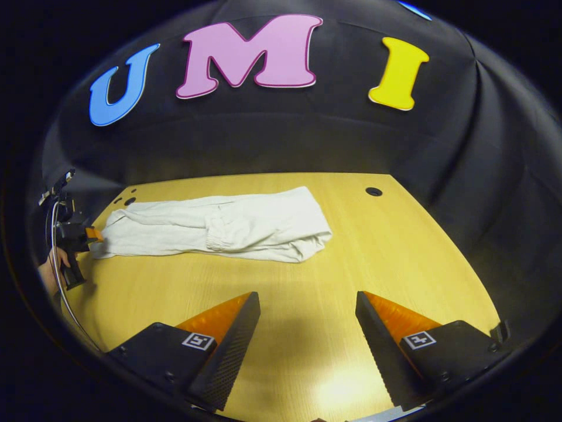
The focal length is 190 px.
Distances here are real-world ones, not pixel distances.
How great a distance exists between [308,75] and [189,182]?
539mm

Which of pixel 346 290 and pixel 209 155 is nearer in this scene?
pixel 346 290

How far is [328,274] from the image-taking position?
31.1cm

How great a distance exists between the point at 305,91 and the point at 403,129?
35.7 cm

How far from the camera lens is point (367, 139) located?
515 mm

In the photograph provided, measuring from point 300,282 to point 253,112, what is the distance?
0.466 m

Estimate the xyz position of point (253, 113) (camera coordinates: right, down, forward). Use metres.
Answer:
(-0.081, -0.292, 0.434)

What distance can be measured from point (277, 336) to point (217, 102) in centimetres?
57.6

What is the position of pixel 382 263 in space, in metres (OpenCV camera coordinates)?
(0.196, 0.117, 0.315)

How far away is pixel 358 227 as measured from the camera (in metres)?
0.411

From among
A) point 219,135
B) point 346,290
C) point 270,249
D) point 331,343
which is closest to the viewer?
point 331,343

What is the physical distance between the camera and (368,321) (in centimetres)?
9.5

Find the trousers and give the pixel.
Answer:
(223, 225)

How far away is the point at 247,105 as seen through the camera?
41.1 centimetres

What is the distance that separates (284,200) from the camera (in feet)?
1.433

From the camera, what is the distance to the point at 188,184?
60.5 cm

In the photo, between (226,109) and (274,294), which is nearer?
(274,294)

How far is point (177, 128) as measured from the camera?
435mm
